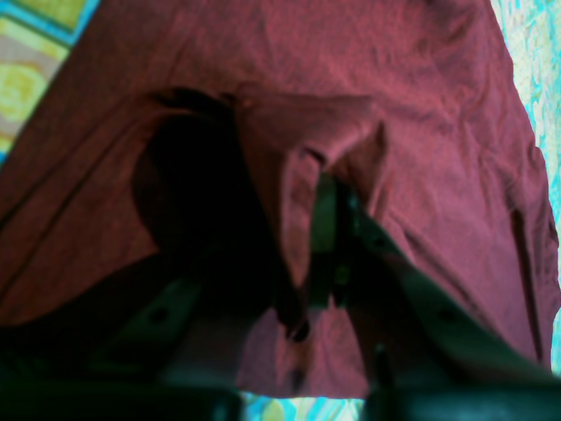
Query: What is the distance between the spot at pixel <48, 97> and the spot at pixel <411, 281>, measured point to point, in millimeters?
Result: Roughly 99 millimeters in a straight line.
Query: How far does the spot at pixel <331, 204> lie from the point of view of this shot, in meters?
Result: Close to 0.098 meters.
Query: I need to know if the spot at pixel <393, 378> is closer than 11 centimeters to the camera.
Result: Yes.
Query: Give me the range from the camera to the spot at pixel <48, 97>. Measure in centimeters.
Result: I'd say 8.4 centimeters.
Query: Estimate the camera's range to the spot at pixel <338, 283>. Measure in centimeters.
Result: It's roughly 9.5 centimeters from the lens.
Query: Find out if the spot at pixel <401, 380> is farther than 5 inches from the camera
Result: No.
